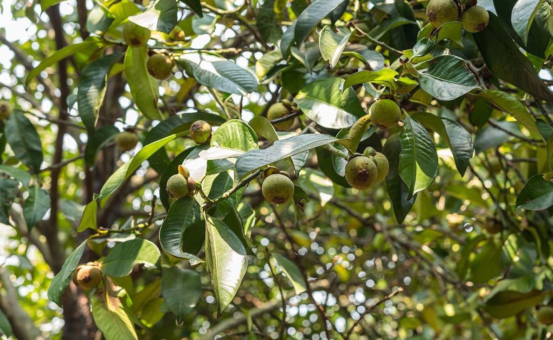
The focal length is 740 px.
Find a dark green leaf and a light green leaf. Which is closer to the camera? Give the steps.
Dark green leaf: at (65, 274), depth ≈ 132.7 cm
Light green leaf: at (224, 261), depth ≈ 115.8 cm
Compare the depths: 115.8 < 132.7
Answer: light green leaf
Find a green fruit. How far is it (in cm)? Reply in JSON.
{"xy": [361, 172], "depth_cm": 115.6}
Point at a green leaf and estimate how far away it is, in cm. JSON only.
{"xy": [277, 152], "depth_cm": 107.5}
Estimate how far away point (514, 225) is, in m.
1.974
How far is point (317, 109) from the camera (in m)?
1.370
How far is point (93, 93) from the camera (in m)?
1.615
